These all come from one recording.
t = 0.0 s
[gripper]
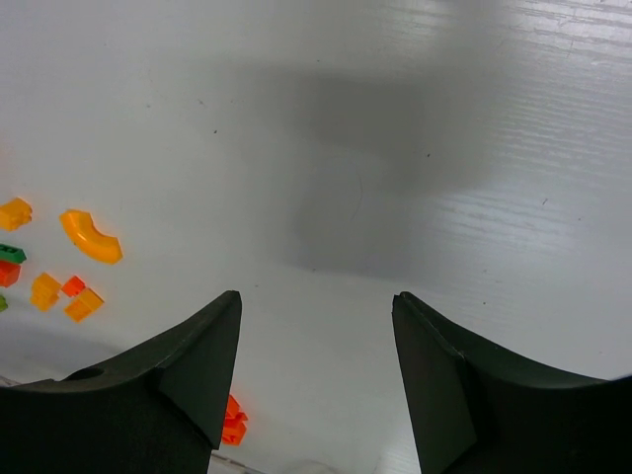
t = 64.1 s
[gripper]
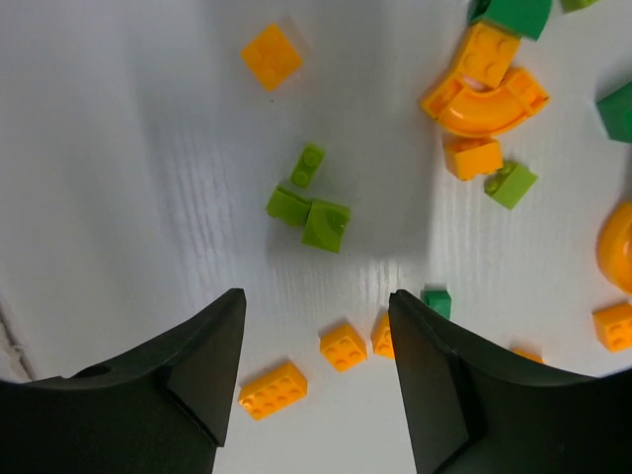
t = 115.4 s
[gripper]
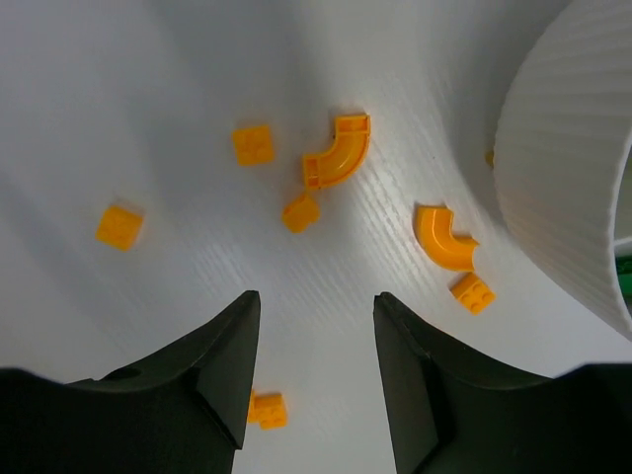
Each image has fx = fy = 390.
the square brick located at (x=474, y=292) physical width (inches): 0.8
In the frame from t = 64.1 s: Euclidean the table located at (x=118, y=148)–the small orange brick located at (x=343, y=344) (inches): 4.9
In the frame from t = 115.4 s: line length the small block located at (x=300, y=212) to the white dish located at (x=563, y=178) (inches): 4.2
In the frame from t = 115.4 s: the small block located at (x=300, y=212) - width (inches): 0.7
